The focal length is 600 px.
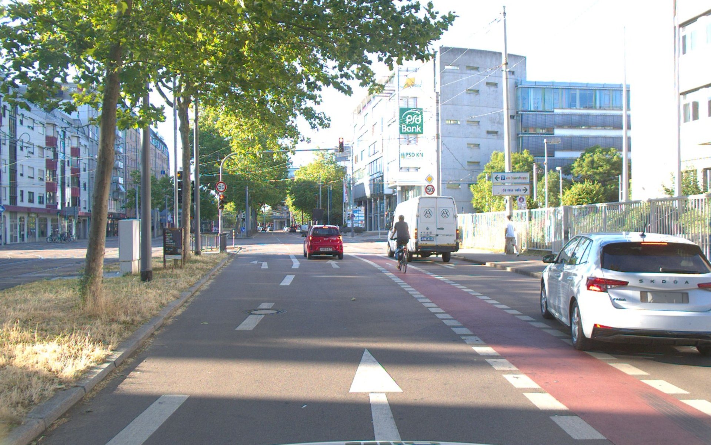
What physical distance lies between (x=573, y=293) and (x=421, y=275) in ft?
33.7

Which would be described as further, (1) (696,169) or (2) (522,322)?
(1) (696,169)

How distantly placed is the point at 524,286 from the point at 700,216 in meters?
4.93

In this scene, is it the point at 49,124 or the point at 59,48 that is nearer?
the point at 59,48

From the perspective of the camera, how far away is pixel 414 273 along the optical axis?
18.7m

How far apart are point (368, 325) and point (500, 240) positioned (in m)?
24.2

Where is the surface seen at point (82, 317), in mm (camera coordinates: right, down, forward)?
(-3881, 1308, 8323)

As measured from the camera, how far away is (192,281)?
14314 mm

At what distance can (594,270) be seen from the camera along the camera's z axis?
7160 millimetres

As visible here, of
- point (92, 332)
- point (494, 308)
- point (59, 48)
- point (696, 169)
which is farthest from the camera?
point (696, 169)

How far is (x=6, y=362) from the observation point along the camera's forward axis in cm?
562

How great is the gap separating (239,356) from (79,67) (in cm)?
466

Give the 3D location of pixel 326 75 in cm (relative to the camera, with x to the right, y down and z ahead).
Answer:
(-71, -277, 1211)

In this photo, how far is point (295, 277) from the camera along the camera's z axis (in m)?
17.0

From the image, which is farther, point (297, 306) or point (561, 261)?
point (297, 306)

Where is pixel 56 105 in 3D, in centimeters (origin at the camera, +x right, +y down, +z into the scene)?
(-505, -180, 990)

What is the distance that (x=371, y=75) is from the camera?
11862mm

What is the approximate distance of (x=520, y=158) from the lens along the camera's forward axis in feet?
261

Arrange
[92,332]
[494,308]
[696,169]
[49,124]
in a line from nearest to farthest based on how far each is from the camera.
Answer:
1. [92,332]
2. [494,308]
3. [696,169]
4. [49,124]

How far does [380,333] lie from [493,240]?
1011 inches

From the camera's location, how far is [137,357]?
22.5 ft

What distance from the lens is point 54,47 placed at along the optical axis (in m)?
7.87

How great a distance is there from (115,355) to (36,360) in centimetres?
88
